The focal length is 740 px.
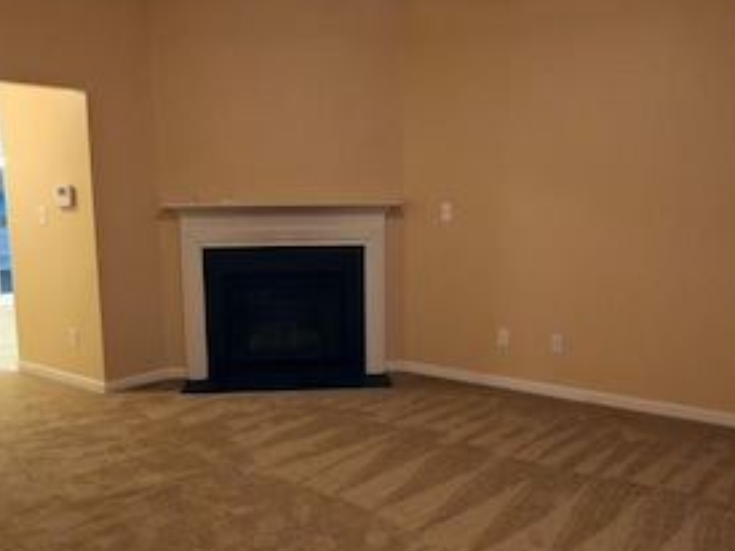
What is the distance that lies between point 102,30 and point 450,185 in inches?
104

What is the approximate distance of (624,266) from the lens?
4908 millimetres

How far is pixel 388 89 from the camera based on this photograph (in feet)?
18.2

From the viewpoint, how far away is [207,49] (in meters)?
5.26

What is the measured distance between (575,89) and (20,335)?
4465 millimetres

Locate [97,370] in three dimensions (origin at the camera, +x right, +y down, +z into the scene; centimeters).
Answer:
(-195, 69, 509)

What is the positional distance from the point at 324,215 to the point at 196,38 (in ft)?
5.04

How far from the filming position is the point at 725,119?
14.9 feet

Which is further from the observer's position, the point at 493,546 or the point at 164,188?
the point at 164,188

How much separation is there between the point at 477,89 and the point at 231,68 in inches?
68.5

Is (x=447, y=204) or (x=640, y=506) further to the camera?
(x=447, y=204)

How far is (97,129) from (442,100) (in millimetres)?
2427

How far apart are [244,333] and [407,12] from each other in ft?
8.57

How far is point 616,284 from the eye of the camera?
16.2ft

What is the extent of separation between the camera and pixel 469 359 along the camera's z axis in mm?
5526

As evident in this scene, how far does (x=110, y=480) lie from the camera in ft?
11.7

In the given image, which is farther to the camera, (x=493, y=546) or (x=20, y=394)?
(x=20, y=394)

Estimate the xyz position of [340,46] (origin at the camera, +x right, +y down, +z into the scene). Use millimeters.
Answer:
(-225, -1628, 5444)

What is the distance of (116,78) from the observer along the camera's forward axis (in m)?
5.01

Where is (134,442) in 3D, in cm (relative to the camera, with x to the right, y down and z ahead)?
(-136, 97, 410)

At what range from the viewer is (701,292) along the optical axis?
4683 millimetres
